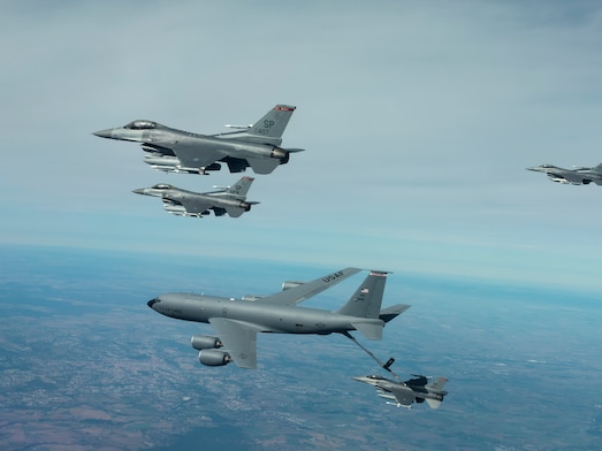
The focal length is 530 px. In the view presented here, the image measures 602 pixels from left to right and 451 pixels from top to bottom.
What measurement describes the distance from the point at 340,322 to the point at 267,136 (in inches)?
1156

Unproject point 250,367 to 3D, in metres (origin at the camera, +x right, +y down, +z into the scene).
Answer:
(-6.10, 17.11, 63.32)

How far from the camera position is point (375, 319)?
75.1 metres

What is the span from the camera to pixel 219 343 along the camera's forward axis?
230 ft

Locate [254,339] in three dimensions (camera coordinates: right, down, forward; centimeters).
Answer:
(-640, 1593, 7316)

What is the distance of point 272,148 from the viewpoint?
2969 inches

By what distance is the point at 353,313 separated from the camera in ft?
248

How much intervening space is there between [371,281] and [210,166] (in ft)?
94.3

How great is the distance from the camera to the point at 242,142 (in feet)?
255

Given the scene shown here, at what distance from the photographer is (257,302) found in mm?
78966

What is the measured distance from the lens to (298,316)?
7621 centimetres

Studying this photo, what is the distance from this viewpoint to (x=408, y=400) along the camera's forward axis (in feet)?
264

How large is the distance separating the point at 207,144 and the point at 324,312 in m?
30.3

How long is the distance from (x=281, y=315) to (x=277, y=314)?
0.54 m

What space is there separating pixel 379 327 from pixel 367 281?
6.59m

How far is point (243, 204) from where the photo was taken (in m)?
77.3

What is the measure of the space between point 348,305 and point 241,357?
18.3 metres

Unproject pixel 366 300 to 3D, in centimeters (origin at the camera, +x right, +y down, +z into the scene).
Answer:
(928, 1067, 7493)
